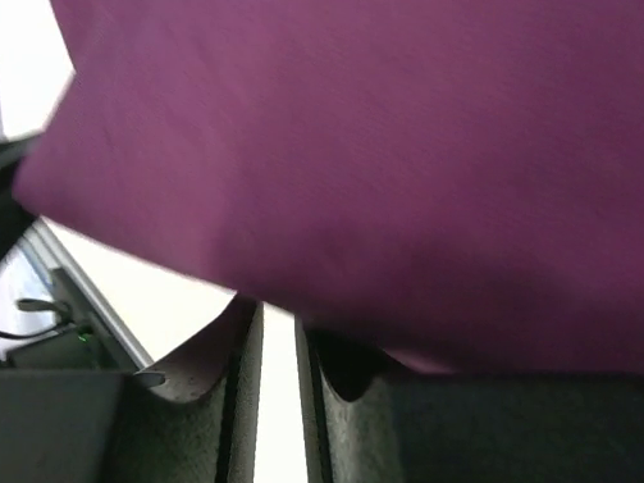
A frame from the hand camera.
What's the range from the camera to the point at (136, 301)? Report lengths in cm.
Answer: 32.5 cm
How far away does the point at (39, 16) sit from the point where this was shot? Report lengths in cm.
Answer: 35.0 cm
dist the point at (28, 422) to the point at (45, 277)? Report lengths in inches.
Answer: 20.2 in
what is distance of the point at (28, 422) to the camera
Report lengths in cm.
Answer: 3.1 cm
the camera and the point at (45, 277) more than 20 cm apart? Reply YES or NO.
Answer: YES
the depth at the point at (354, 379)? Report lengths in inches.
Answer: 3.2 in
